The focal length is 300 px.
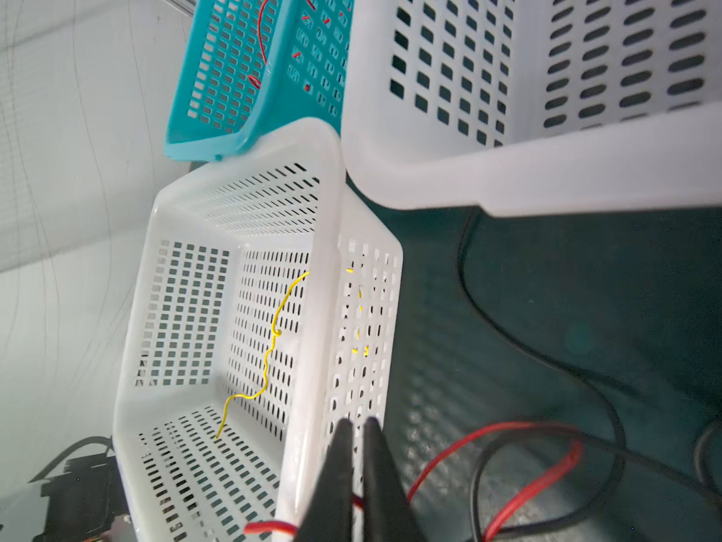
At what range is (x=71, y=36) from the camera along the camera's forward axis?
0.519 metres

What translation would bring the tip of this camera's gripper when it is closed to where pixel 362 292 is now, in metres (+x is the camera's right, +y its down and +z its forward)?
(0.003, -0.037, 0.071)

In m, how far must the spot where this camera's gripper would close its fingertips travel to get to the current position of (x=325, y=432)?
0.016

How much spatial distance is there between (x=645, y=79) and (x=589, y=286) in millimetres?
91

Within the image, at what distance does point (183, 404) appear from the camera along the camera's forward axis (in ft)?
1.219

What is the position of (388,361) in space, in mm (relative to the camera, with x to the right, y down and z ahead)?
(20, 58, 212)

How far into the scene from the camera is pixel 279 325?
12.58 inches

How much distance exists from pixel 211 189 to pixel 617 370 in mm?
290

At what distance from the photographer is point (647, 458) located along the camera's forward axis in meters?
0.127

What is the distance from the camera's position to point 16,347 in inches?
22.36

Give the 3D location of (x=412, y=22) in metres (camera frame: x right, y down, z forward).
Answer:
(0.023, -0.103, 0.131)

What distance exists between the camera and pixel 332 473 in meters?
0.069

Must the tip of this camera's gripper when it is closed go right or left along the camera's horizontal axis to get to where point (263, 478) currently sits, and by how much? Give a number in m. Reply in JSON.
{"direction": "left", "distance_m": 0.081}

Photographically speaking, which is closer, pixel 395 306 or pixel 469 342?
pixel 469 342

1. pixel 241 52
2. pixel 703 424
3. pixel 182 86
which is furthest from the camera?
pixel 241 52

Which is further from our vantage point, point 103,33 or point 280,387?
point 103,33

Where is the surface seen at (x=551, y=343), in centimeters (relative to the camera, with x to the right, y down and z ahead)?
(9.6, 3.4, 15.5)

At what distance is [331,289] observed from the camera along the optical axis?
0.119 metres

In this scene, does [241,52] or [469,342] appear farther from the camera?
[241,52]

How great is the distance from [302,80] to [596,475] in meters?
0.251

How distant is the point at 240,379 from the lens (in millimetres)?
361

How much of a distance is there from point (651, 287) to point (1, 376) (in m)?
0.924

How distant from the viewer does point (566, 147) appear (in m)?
0.067

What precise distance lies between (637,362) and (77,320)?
851 millimetres

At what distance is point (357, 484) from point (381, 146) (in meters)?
0.104

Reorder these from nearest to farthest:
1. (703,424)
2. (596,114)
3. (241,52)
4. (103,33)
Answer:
(703,424) → (596,114) → (241,52) → (103,33)

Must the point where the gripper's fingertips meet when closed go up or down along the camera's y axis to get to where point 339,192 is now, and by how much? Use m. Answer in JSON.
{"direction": "up", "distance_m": 0.078}
